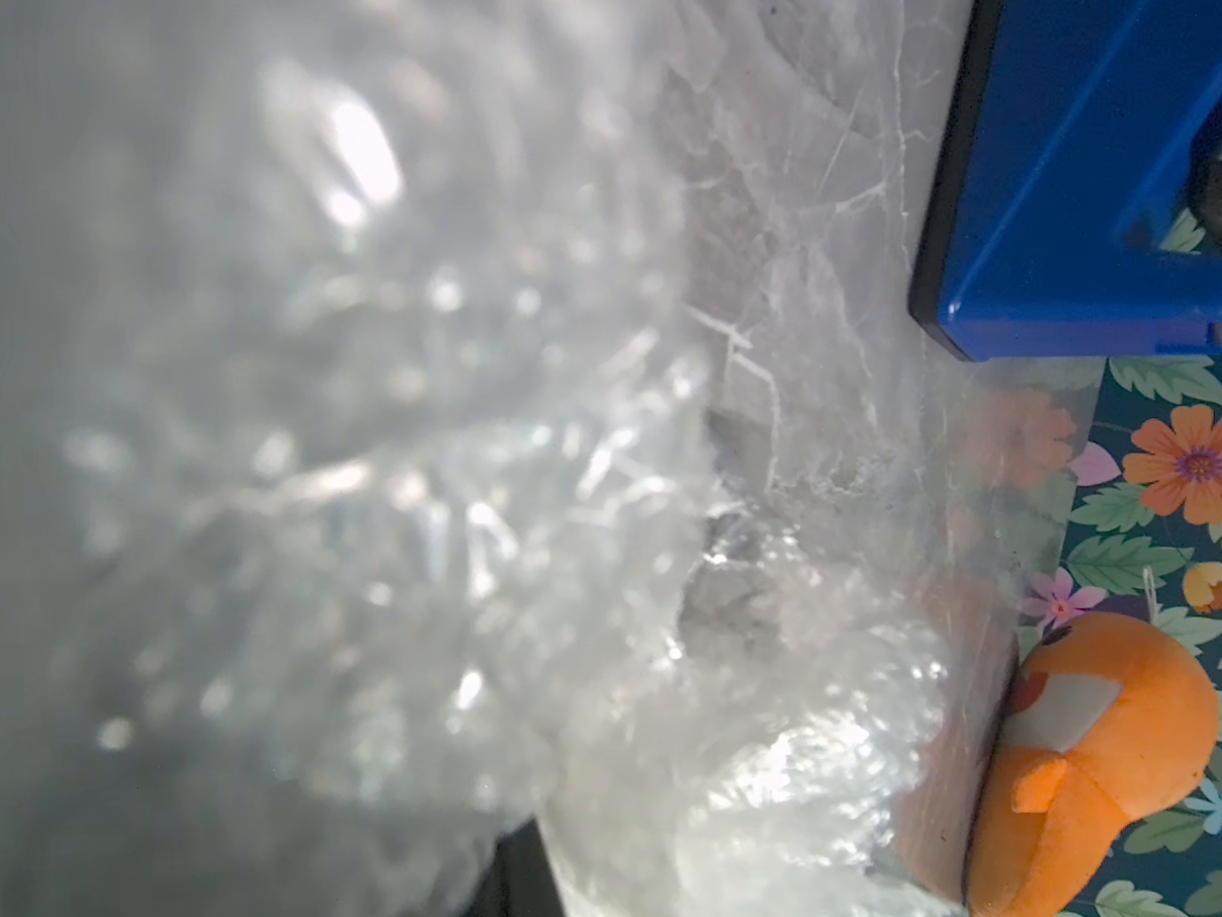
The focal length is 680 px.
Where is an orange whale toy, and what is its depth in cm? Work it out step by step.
Position in the image: (1110, 726)
Opposite edges: (972, 848), (1189, 653)
Size in the image = √((1189 − 972)² + (848 − 653)²) = 292 px
Real size ≈ 18.0 cm
Depth = focal length × real size / size in the image = 680 × 18.0 / 292 = 41.9 cm
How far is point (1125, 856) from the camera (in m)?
0.558
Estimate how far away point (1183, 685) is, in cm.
42.1
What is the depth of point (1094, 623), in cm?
45.8
